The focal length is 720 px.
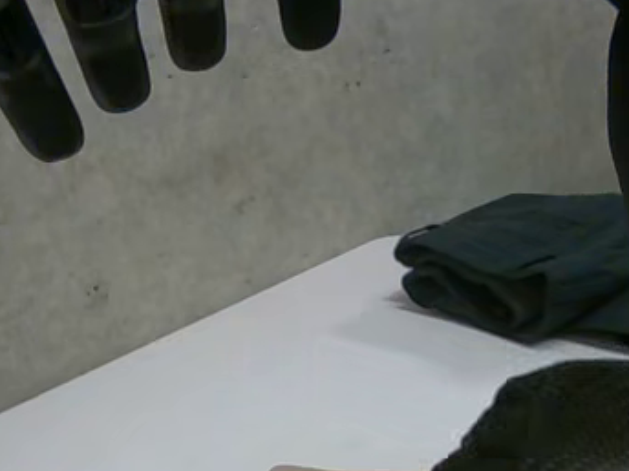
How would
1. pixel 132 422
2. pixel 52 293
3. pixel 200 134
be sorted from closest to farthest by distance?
pixel 132 422, pixel 52 293, pixel 200 134

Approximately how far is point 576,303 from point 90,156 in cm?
47.4

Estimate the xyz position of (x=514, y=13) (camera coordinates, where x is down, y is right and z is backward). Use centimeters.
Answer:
(-36.2, 32.9, -121.4)

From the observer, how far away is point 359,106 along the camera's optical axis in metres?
0.977

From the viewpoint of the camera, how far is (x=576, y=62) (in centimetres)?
137.5

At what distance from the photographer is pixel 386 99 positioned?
3.325ft

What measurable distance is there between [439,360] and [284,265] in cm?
35.1

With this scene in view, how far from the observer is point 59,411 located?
2.089 feet

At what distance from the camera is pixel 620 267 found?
0.554 meters

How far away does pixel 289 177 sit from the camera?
899mm

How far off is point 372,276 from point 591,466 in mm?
626

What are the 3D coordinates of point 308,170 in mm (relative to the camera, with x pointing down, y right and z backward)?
(-80, -8, -921)

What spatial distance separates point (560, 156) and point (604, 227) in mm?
784

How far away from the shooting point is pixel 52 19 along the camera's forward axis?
0.686m

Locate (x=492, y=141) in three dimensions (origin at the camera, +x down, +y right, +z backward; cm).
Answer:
(-15.3, 29.3, -119.7)

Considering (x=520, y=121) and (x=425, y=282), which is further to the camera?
(x=520, y=121)

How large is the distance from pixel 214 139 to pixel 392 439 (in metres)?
0.451

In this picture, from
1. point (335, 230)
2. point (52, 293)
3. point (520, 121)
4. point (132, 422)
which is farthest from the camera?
point (520, 121)

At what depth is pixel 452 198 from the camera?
3.714 feet

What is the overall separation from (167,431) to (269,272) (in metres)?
0.351

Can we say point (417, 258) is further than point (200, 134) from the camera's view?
No

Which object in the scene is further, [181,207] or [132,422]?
[181,207]

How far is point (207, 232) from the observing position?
2.684ft
